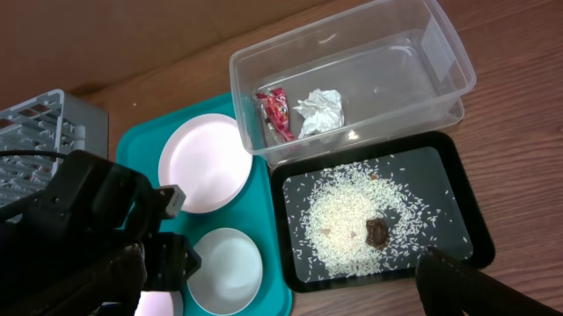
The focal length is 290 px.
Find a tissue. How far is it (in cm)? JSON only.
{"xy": [319, 109], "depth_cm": 44.7}
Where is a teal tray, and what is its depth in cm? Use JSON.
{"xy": [244, 215], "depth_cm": 48.1}
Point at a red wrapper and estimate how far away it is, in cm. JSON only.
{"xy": [274, 104], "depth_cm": 50.9}
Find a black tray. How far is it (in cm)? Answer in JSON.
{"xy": [438, 183], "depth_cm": 41.3}
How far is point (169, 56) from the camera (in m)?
0.632
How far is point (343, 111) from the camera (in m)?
0.487
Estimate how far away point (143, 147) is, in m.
0.586
